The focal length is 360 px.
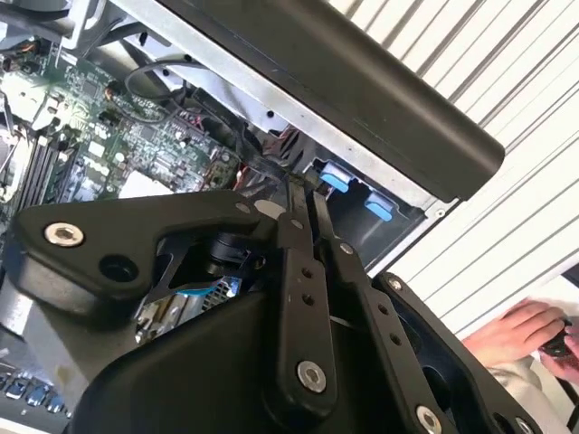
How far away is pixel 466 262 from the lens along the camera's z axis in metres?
0.409

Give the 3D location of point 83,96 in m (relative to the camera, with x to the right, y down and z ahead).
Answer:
(-0.185, -0.108, 0.321)

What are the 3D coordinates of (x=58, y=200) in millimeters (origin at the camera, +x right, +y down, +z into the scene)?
(-242, -16, 373)

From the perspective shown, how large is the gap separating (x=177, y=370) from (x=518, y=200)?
1.294ft

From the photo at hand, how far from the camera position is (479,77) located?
0.303m

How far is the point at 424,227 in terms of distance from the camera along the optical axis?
196 millimetres

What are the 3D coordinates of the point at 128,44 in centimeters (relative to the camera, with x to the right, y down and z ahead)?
(-13.6, -14.5, 30.1)

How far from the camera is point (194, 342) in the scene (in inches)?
2.72

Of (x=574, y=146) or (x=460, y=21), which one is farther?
(x=574, y=146)

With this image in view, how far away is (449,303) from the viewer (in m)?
0.445

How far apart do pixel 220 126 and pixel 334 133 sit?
0.188 metres

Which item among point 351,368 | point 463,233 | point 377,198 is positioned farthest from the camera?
point 463,233

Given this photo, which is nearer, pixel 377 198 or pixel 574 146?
pixel 377 198

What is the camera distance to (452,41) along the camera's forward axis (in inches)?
11.39

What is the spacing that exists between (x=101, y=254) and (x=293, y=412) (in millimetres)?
47

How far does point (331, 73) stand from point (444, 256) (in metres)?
0.317

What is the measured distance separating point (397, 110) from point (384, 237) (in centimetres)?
8.8

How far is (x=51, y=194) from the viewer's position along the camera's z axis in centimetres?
35.4

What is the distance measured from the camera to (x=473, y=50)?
29.2 cm

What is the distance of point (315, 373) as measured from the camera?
0.067 meters

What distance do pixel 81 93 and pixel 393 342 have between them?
0.345 metres

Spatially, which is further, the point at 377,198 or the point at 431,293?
the point at 431,293

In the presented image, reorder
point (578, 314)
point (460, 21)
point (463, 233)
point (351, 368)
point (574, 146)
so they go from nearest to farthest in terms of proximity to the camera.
point (351, 368) → point (460, 21) → point (574, 146) → point (463, 233) → point (578, 314)
